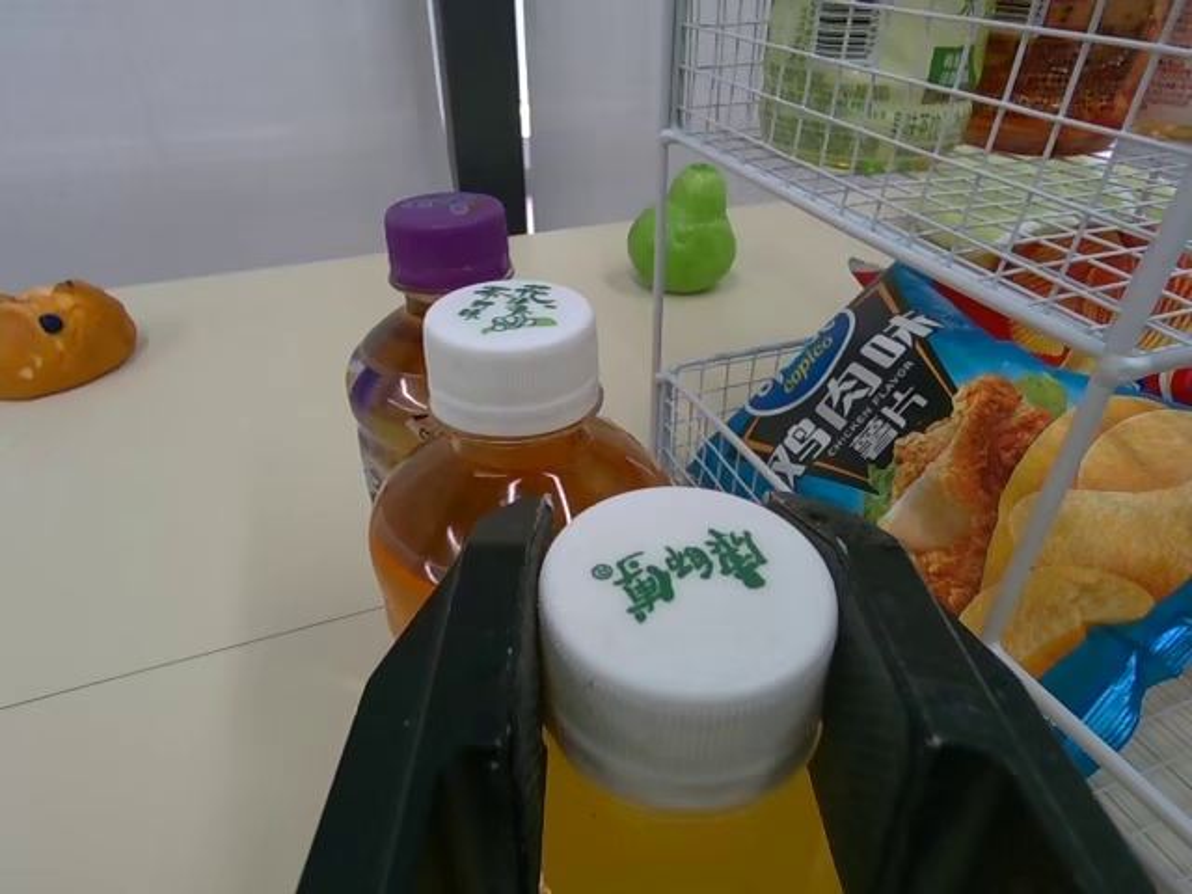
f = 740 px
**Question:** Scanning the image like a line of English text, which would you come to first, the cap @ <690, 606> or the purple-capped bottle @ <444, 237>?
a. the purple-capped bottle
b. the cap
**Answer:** a

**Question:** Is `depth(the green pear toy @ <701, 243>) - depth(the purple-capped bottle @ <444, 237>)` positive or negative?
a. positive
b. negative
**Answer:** a

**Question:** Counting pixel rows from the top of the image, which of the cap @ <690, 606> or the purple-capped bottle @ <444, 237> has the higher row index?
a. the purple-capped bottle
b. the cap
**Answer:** b

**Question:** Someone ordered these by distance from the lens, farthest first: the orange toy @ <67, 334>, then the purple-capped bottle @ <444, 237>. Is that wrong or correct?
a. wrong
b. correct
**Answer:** b

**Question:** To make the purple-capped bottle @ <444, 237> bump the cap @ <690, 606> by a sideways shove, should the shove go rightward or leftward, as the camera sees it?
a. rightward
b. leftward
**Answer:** a

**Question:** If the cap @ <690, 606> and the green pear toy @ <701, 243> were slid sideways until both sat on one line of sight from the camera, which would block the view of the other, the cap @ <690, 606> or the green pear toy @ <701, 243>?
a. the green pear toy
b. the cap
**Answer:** b

